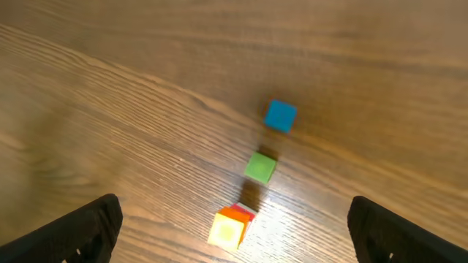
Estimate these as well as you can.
Input: Determine the left-right offset of the green cube at pixel (x=260, y=167) from the fingertips. Report lengths in centimeters.
Output: 2.6 cm right, more or less.
Input: Measure how far the red cube at pixel (x=247, y=212) is from the gripper's fingertips. Report lengths in centimeters.
Output: Roughly 15.1 cm.
Input: To aim at the yellow cube at pixel (x=226, y=229), where should the TCP go, across and up or down (centimeters)?
Output: Correction is 0.7 cm left and 9.7 cm down.
Input: Along the gripper's forward direction, how far do the fingertips have left to the yellow cube at pixel (x=226, y=229) (centimeters)?
Output: About 6.9 cm along the axis.
Input: How far in the gripper's pointing direction does the green cube at pixel (x=260, y=167) lie beyond the fingertips (centimeters)?
Output: Approx. 13.2 cm.
Input: Determine how far the end effector tips are from the blue cube at pixel (x=280, y=115). Report lengths in centimeters.
Output: It measures 17.1 cm.
